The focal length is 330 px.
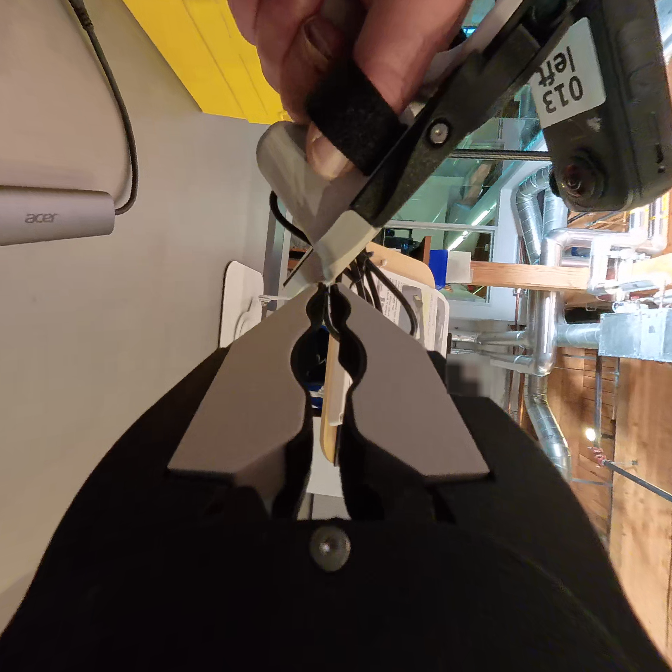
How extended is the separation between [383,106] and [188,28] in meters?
0.240

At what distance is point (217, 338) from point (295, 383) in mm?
398

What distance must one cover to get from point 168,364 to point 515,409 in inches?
190.13

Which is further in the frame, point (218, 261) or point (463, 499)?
point (218, 261)

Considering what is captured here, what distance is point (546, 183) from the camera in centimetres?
323.6

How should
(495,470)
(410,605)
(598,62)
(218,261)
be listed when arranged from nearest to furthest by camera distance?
(410,605) < (495,470) < (598,62) < (218,261)

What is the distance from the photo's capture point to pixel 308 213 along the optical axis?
135 millimetres

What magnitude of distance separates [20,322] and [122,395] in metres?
0.109

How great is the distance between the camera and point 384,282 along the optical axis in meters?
0.172

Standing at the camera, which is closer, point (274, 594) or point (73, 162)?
point (274, 594)

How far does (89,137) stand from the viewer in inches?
8.45

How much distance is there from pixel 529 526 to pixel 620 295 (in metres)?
3.155

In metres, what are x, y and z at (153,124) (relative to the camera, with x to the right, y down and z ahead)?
(-0.159, -0.184, 0.275)

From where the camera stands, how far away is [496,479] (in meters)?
0.065

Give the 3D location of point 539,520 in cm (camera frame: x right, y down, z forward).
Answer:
(3.4, 3.1, 6.0)

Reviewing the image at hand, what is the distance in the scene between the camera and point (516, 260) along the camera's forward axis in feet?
13.410

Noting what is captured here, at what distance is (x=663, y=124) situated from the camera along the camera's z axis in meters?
0.127

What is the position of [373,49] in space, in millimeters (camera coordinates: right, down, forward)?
(12, -91, 101)

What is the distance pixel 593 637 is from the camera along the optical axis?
4.5cm

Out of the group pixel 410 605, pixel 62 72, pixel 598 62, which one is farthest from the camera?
pixel 62 72

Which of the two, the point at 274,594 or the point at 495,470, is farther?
the point at 495,470

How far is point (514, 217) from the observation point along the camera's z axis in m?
3.956
